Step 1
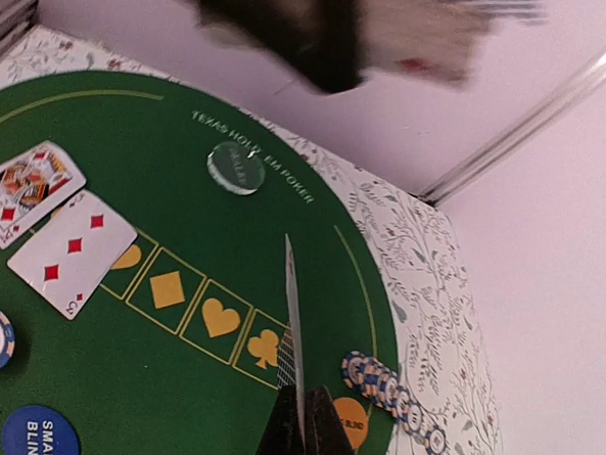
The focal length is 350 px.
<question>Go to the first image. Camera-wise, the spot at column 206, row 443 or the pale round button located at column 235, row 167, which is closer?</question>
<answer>The spot at column 206, row 443</answer>
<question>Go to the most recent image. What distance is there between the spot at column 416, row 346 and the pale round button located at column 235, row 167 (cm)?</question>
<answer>28 cm</answer>
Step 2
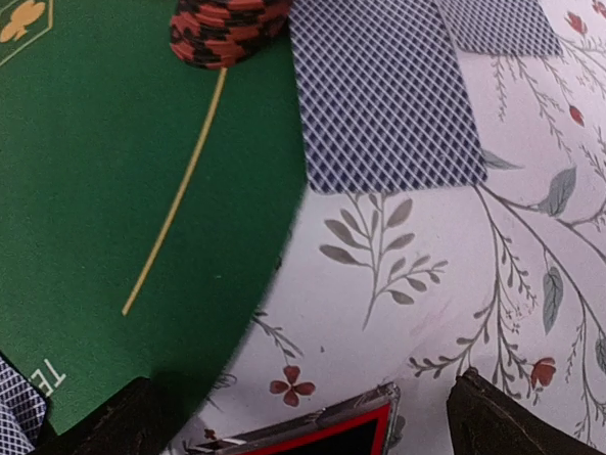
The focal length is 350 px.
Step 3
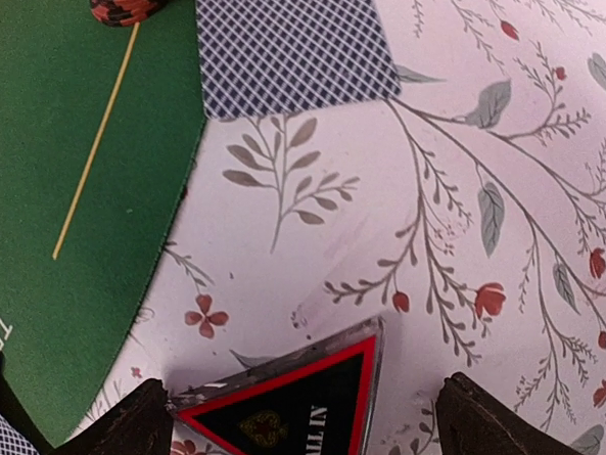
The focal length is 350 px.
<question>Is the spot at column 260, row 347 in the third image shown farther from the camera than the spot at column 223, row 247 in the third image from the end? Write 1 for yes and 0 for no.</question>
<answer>0</answer>
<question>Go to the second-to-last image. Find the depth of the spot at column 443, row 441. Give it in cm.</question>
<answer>9 cm</answer>
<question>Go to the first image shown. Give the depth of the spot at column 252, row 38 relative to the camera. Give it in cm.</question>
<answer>8 cm</answer>
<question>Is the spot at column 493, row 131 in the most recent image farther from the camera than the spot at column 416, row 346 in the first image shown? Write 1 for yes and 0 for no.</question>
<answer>0</answer>
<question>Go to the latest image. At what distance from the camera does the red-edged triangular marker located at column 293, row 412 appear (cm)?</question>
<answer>9 cm</answer>
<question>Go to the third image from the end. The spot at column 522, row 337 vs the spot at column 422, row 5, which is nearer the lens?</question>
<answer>The spot at column 422, row 5</answer>
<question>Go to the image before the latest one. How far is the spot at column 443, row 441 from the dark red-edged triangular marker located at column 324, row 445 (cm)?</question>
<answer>4 cm</answer>
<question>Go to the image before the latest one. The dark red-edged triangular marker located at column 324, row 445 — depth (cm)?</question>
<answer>9 cm</answer>
